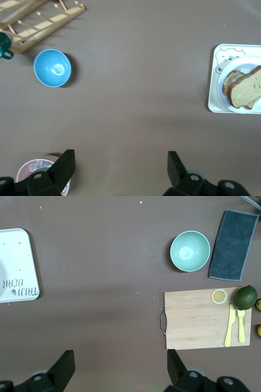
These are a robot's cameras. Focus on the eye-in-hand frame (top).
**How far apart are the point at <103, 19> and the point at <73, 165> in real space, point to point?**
roughly 57.6 cm

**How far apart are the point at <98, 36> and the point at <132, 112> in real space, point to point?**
roughly 32.2 cm

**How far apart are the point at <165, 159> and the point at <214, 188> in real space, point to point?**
roughly 61.1 cm

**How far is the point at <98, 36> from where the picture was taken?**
roughly 60.2 cm

